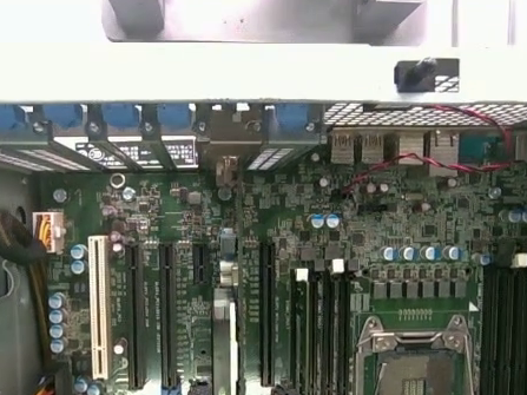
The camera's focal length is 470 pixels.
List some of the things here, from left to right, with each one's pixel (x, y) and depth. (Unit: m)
blue capacitor: [56, 316]; 0.279 m
blue capacitor: [57, 300]; 0.279 m
blue capacitor: [78, 251]; 0.277 m
white PCI slot: [98, 245]; 0.272 m
black PCIe slot: [134, 280]; 0.281 m
black PCIe slot: [168, 294]; 0.287 m
black PCIe slot: [201, 252]; 0.284 m
black RAM slot: [267, 250]; 0.281 m
blue capacitor: [389, 254]; 0.283 m
blue capacitor: [408, 254]; 0.285 m
blue capacitor: [428, 252]; 0.286 m
blue capacitor: [452, 252]; 0.285 m

